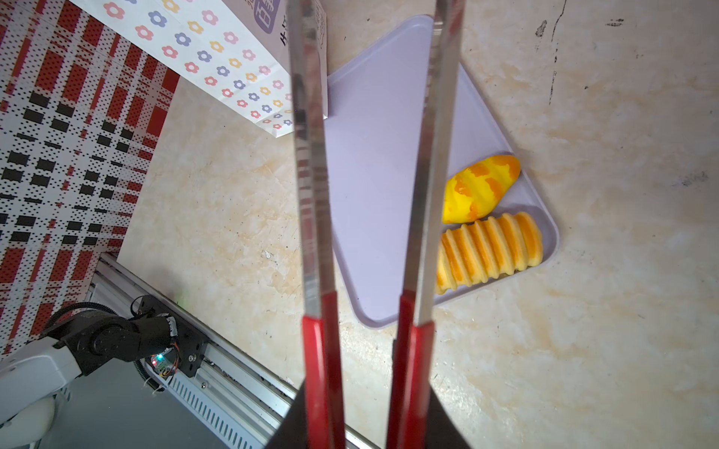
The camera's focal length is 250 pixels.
wrist-cam fingertip alignment to the lilac tray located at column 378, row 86 - right by 1.1 inches, then up by 3.3 inches
measured depth of the lilac tray - 15.8 inches
the yellow loaf located at column 485, row 250 lateral offset from jaws - right by 5.4 inches
